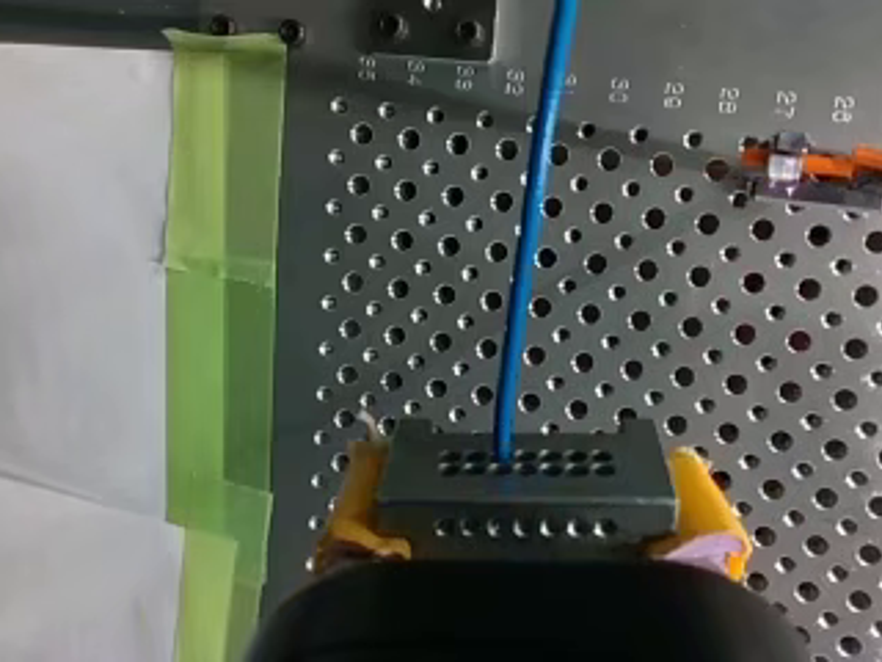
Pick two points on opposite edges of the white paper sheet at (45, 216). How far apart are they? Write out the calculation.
Actual span: about 20.0 cm
Endpoints: (42, 485), (48, 49)
Span in the image = sqrt((48 - 42)^2 + (485 - 49)^2) = 436 px
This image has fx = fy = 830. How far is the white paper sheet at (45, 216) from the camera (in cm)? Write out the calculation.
Distance from the camera = focal length * actual span / span in the image = 830 * 20.0 / 436 = 38.1 cm
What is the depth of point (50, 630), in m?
0.42
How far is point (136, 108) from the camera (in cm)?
35.2
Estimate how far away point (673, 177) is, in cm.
31.4
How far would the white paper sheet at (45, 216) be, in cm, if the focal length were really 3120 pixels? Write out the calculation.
Distance from the camera = focal length * actual span / span in the image = 3120 * 20.0 / 436 = 143.1 cm
